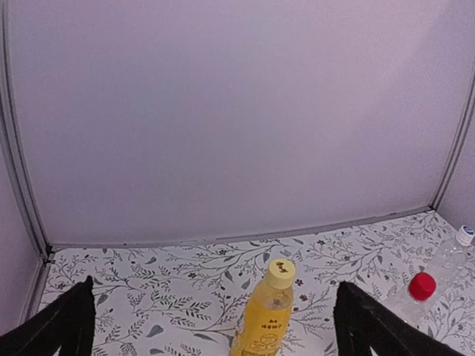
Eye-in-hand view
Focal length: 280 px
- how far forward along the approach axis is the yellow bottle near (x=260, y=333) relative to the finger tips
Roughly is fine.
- approximately 11 centimetres
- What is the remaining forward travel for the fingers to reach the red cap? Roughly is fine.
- approximately 9 centimetres
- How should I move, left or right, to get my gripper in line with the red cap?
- right
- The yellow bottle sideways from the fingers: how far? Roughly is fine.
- right: 5 centimetres
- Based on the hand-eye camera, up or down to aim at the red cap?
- down
